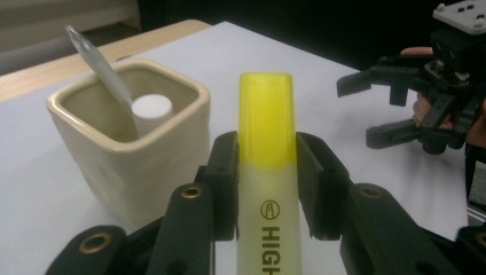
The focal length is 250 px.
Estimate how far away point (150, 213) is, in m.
0.177
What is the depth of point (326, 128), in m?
0.331
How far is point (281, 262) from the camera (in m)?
0.076
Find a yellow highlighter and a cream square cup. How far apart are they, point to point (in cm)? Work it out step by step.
Yellow highlighter: at (268, 228), depth ≈ 7.8 cm
Cream square cup: at (135, 169), depth ≈ 14.0 cm
Gap in the image plane ≈ 6.9 cm
Depth gap = 14.0 - 7.8 = 6.2 cm
Distance = √(gap in the image plane² + depth gap²) = √(6.9² + 6.2²) = 9.3 cm
